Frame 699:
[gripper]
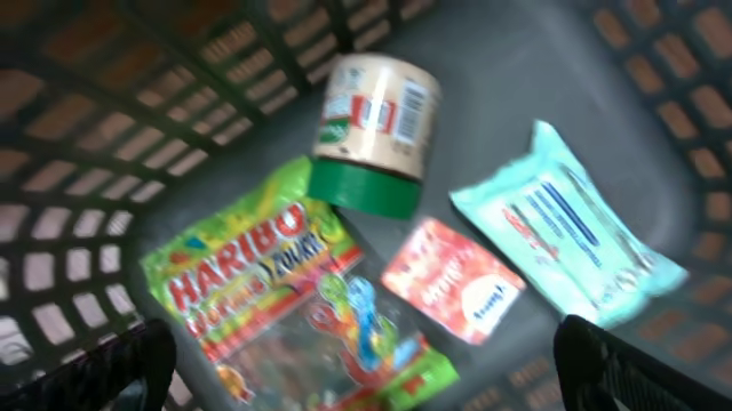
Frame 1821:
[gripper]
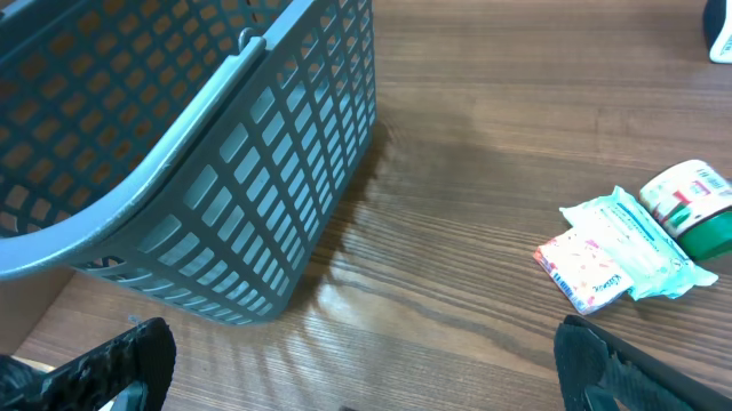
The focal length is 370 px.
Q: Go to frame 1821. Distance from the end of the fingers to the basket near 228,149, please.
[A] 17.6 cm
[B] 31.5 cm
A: A
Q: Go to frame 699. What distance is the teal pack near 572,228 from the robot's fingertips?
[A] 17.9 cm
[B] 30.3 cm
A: A
